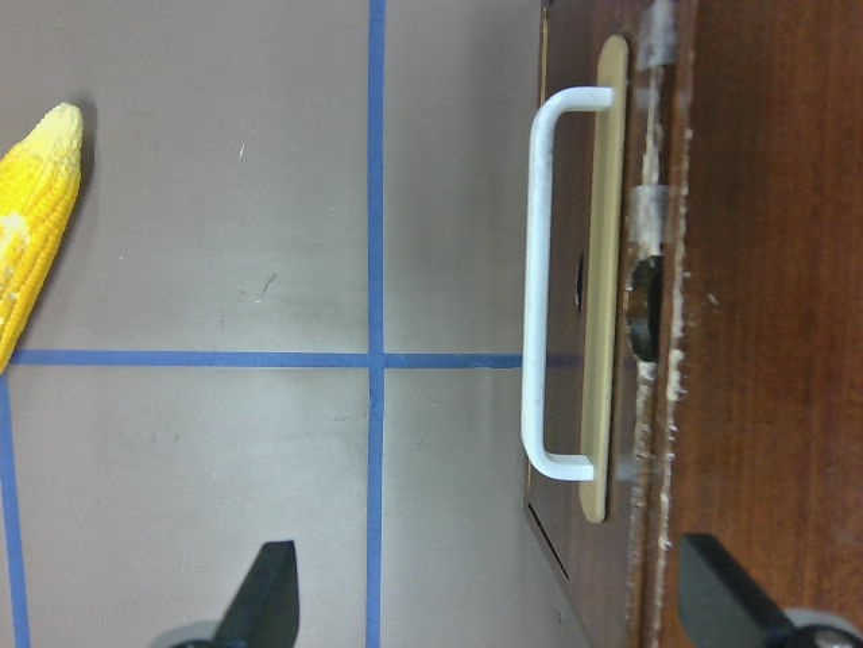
Input: How long is the white handle at x=585, y=466, measured along its longest visible side in inches? Roughly is fine. Spell it out.
Output: Seven inches.
Input: Planning a pinch grasp: is the white handle at x=585, y=466 narrower than the 3 inches finger gap?
Output: Yep.
Input: camera to the white handle at x=585, y=466 distance pls
[inches] Roughly is fine. Spell it out.
Output: Eleven inches.
